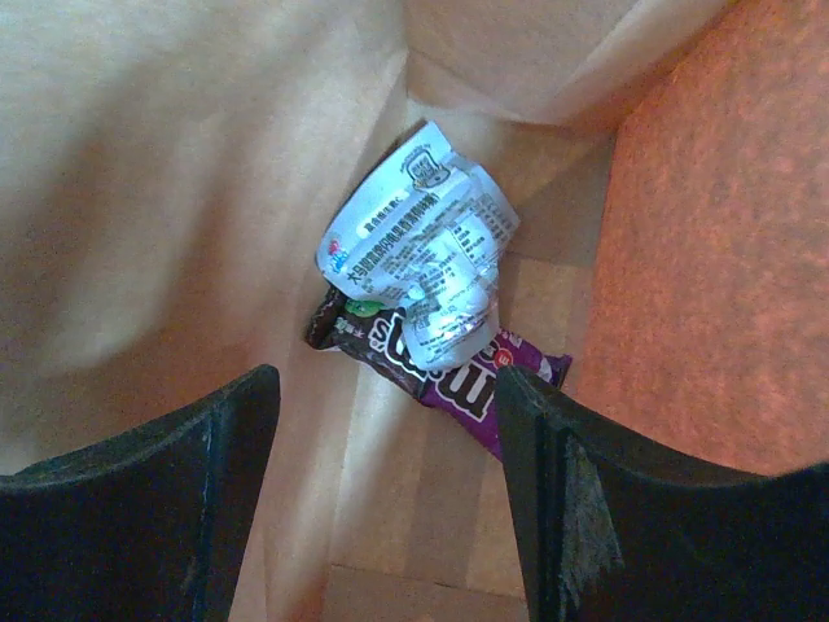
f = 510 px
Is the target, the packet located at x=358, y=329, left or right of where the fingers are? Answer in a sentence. With respect to the fingers, the packet located at x=358, y=329 is located on the left.
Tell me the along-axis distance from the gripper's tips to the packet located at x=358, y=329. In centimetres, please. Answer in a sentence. The approach depth from the fingertips to the packet located at x=358, y=329 is about 6.7 centimetres.
